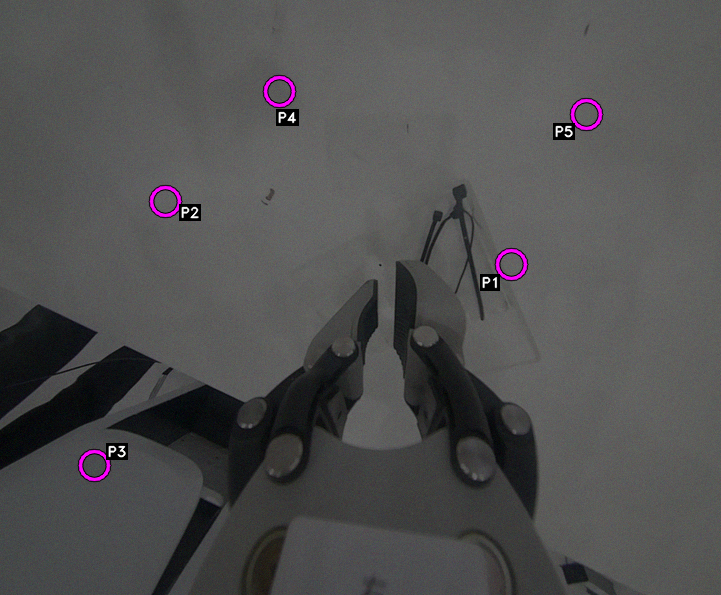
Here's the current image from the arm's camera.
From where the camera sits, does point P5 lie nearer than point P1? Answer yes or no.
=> Yes
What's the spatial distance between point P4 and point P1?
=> 154 mm
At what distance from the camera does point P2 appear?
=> 167 mm
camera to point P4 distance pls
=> 128 mm
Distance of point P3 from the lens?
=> 232 mm
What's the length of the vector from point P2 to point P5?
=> 241 mm
